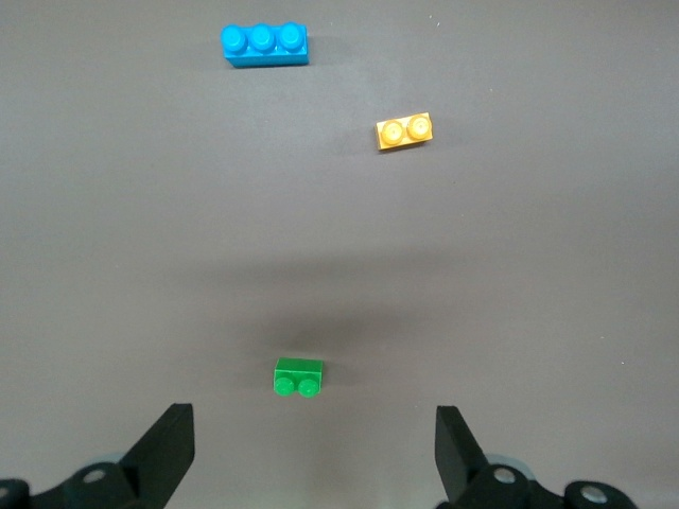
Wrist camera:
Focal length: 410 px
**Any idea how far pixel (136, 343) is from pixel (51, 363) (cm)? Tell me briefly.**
The distance from pixel (136, 343) to pixel (51, 363) is 12.6 cm.

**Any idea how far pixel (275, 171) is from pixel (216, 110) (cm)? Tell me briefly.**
The distance from pixel (275, 171) to pixel (216, 110) is 10.1 cm.

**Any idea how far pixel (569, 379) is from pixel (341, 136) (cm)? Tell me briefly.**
The distance from pixel (569, 379) to pixel (341, 136) is 47.5 cm.

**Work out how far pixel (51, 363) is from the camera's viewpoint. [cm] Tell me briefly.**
Pixel (51, 363) appears at a camera distance of 57.4 cm.

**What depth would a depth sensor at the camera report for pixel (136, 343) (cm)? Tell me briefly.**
The camera sees pixel (136, 343) at a depth of 56.9 cm.

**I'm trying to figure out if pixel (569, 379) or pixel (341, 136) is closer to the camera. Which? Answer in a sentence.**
In this photo, of pixel (569, 379) and pixel (341, 136), the one closer to the camera is pixel (341, 136).

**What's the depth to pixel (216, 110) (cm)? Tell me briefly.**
The z-distance from the camera to pixel (216, 110) is 50.5 cm.

